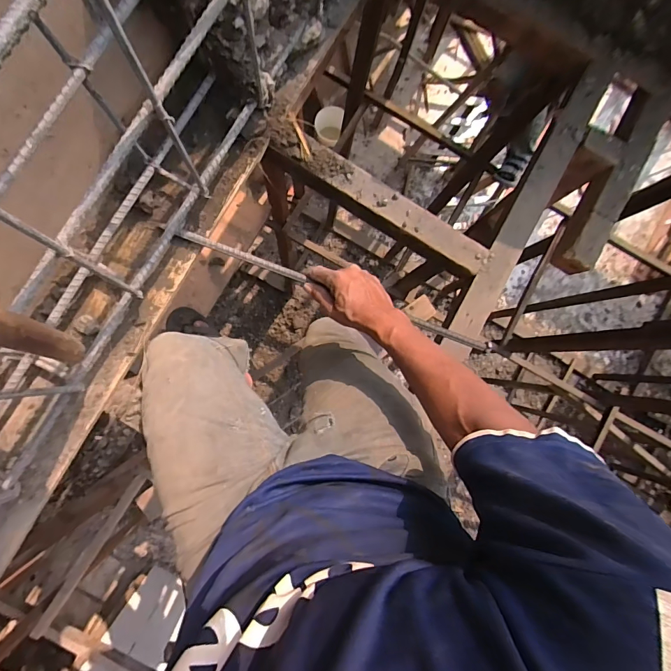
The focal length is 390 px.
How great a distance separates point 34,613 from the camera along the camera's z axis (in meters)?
1.581

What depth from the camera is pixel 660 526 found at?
24.5cm

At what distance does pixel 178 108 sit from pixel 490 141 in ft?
5.013

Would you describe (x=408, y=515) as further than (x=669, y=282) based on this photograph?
No

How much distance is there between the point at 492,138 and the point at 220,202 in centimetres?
152.7

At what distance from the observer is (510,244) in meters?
0.645

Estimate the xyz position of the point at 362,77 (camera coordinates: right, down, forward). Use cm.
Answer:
(11.0, -105.0, 160.7)

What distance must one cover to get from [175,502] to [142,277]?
0.974 ft

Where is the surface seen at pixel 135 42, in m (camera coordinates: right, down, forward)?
(-0.252, -0.368, 0.497)

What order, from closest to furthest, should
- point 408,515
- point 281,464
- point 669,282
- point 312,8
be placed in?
point 408,515
point 281,464
point 312,8
point 669,282

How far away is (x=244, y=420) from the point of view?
53.4 centimetres

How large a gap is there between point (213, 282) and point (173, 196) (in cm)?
110.0

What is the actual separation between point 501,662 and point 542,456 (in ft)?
0.667

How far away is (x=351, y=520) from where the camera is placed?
0.391 m

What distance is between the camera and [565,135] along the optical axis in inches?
26.35

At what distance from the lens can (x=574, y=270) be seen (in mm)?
667

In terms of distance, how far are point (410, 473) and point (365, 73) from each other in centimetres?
162.5

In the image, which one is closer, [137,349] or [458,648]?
[458,648]

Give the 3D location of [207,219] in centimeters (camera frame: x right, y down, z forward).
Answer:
(-19.4, -17.5, 59.7)

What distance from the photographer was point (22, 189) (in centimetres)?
45.8

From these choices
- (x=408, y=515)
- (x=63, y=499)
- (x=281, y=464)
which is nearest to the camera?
(x=408, y=515)

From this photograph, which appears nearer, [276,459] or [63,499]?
[276,459]

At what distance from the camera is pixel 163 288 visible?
586mm
